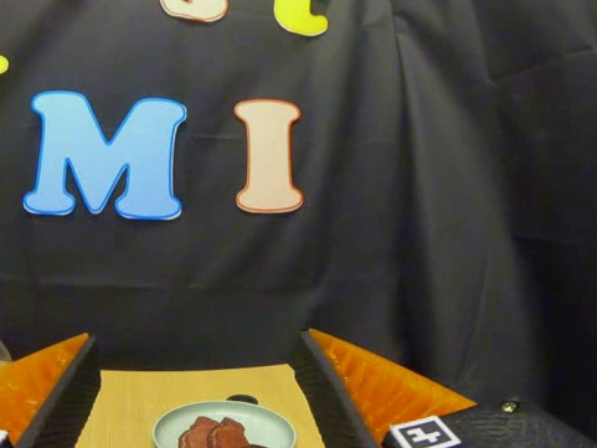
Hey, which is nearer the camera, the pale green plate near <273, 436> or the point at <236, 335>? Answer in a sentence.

The pale green plate near <273, 436> and the point at <236, 335> differ in depth, and the closer of them is the pale green plate near <273, 436>.

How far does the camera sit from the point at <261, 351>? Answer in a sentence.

The z-distance from the camera to the point at <261, 351> is 92.6 centimetres.

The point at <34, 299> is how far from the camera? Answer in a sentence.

The z-distance from the camera to the point at <34, 299> is 73.7 centimetres.

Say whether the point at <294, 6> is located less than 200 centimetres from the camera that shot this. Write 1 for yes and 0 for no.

1

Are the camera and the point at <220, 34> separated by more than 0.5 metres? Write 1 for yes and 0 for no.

1

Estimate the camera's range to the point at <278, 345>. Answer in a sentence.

The point at <278, 345> appears at a camera distance of 94.0 centimetres.

